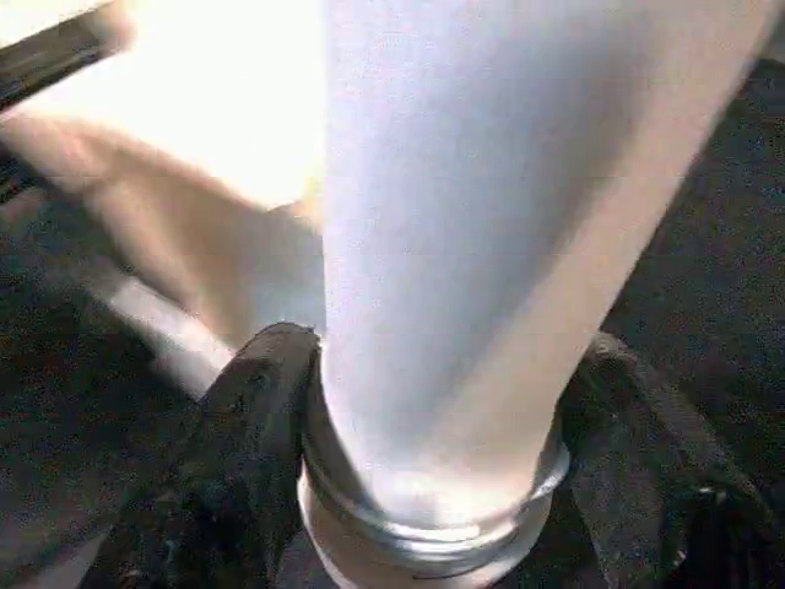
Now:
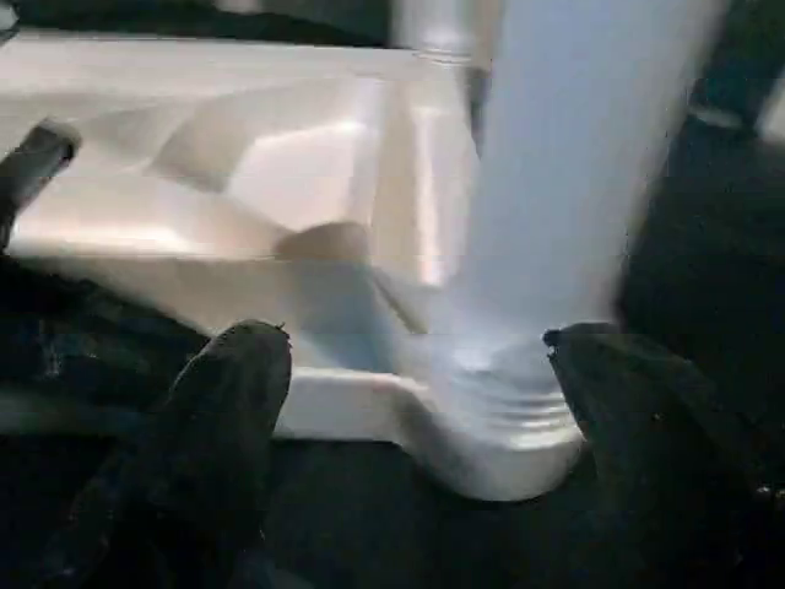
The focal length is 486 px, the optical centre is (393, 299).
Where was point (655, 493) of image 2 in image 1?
on the gripper
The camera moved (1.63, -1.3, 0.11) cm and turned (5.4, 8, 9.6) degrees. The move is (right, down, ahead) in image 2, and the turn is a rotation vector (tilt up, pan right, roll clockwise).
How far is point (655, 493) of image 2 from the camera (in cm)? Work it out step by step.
Match in image 1: it moves with the camera, so can't triangulate
Depth ≈ 7.5 cm
